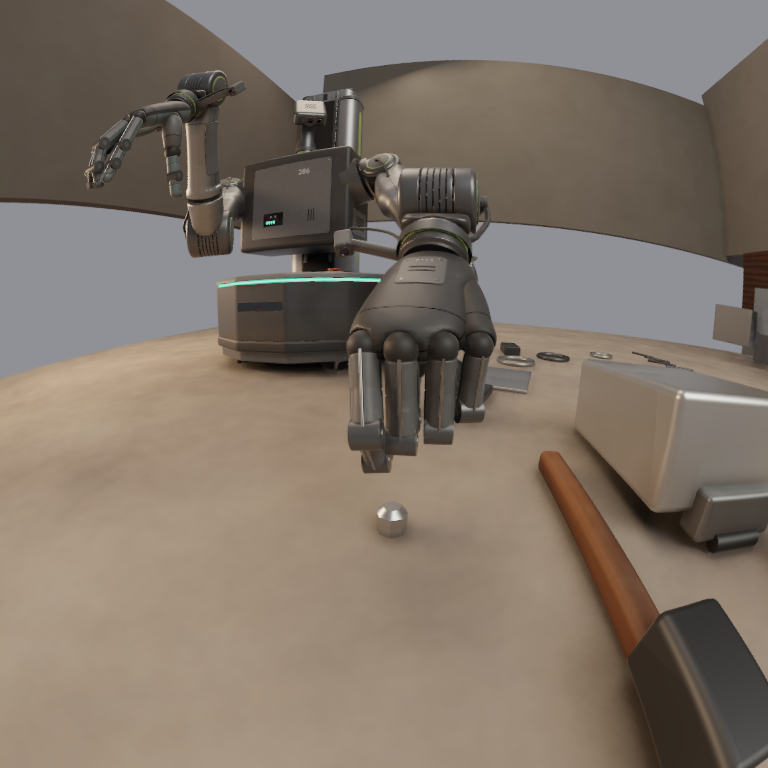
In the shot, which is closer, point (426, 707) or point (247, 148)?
point (426, 707)

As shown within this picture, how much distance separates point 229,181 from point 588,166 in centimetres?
284.7

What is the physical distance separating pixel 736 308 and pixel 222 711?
2724mm

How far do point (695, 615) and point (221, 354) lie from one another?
1.318 metres

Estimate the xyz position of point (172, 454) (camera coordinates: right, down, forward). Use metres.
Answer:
(-0.291, 0.097, 0.411)

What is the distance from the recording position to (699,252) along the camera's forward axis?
81.12 inches

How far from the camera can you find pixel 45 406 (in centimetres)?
54.6

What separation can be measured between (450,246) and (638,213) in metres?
3.169

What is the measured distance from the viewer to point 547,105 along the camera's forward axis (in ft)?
6.926

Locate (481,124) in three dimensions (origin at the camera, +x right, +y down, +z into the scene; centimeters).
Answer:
(83.8, -223.0, 232.3)

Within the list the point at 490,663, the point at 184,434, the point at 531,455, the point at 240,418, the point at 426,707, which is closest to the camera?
the point at 426,707

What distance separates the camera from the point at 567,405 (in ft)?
2.120

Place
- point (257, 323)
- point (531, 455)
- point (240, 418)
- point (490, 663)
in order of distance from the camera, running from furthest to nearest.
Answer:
1. point (257, 323)
2. point (240, 418)
3. point (531, 455)
4. point (490, 663)

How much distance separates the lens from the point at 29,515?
0.221 meters

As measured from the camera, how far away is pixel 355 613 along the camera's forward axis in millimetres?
201

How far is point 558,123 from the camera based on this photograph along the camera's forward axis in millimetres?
2140

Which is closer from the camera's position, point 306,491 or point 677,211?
point 306,491

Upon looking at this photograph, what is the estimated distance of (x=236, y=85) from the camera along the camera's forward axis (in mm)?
366

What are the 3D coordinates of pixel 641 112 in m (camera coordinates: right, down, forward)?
(2.365, -2.493, 1.849)

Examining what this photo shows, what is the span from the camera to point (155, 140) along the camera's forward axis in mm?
1229

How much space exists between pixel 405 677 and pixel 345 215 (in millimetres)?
936

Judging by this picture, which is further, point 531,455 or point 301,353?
point 301,353

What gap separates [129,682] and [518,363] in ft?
3.529
